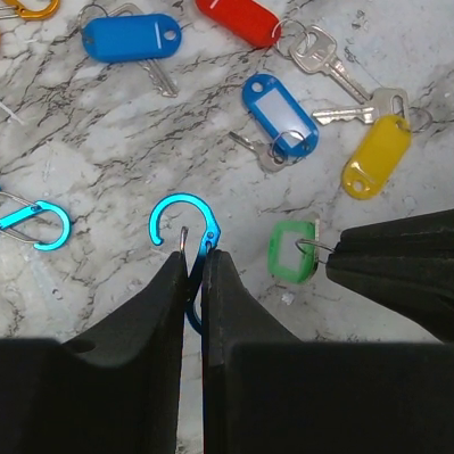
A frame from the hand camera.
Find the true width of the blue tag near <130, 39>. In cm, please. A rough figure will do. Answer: 2 cm.
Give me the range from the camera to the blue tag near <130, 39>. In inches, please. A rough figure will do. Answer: 9 in.
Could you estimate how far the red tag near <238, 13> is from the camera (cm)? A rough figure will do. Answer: 23 cm.
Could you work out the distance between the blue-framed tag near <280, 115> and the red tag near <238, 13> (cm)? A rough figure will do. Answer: 6 cm.
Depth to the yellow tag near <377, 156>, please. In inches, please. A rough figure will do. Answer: 9 in.
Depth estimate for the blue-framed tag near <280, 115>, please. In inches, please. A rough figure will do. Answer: 9 in.
